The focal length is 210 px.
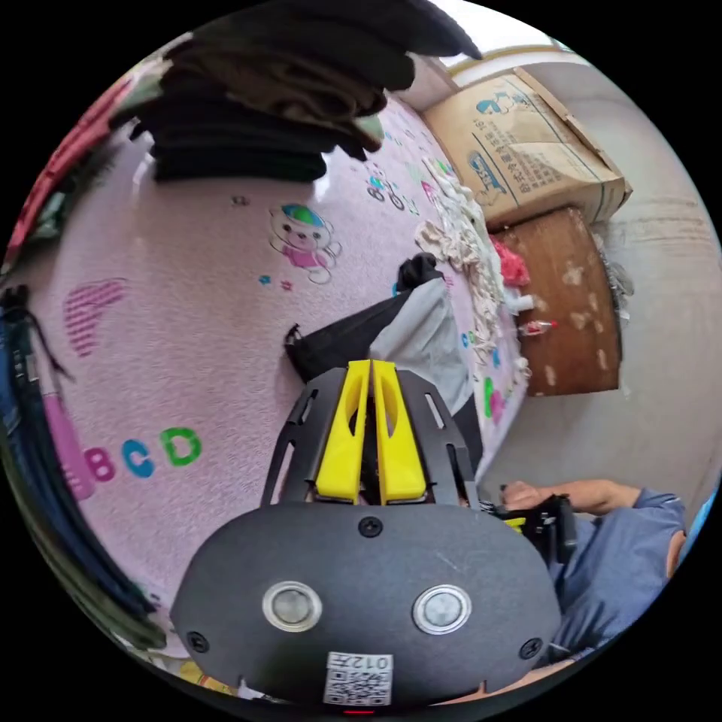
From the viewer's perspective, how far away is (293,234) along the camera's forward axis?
0.258m

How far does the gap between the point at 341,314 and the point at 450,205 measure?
69.0 centimetres

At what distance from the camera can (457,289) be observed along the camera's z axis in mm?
557

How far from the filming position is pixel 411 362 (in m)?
0.261

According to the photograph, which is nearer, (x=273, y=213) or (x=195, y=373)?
(x=195, y=373)

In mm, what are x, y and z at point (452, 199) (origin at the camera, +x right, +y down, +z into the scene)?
(345, -654, 634)

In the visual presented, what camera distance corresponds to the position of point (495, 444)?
63.4cm

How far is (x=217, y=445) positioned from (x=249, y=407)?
5.5cm

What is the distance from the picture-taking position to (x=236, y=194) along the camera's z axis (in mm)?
202

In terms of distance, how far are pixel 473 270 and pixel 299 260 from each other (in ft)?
1.884

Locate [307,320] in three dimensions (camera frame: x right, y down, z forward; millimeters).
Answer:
(-74, -59, 263)

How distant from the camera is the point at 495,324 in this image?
2.284ft

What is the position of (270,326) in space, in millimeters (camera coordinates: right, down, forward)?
(-111, -47, 232)

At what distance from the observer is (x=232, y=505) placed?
173 millimetres

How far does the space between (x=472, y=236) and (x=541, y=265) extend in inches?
21.56

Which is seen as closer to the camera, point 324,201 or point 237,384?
point 237,384

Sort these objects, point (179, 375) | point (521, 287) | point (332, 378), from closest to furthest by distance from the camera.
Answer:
point (332, 378) < point (179, 375) < point (521, 287)

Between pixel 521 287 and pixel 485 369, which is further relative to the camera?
pixel 521 287

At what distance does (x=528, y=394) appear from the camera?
3.435 feet

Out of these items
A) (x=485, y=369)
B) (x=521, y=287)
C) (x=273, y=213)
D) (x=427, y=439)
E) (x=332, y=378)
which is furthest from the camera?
(x=521, y=287)

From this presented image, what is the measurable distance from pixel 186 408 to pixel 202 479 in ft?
0.246

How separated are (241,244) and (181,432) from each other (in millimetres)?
226

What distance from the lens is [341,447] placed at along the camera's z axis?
0.075m
